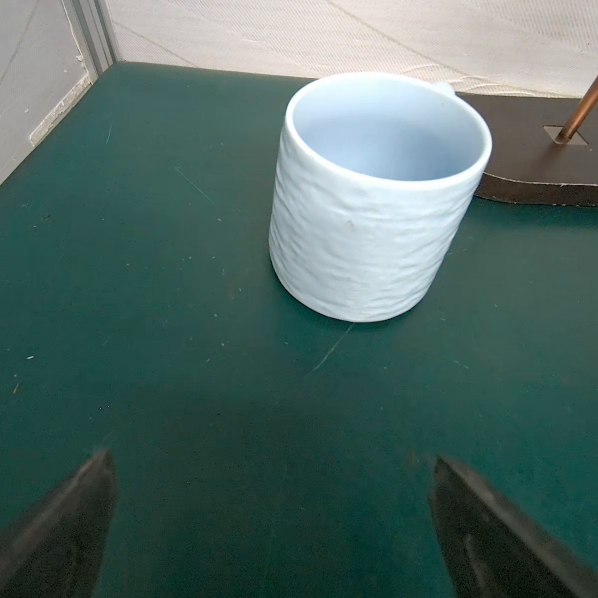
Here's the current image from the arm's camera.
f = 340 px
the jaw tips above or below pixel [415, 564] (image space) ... above
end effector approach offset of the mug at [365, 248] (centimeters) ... 7.2
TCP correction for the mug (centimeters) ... 3.8 right, 3.9 up
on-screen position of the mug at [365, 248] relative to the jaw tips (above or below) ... above
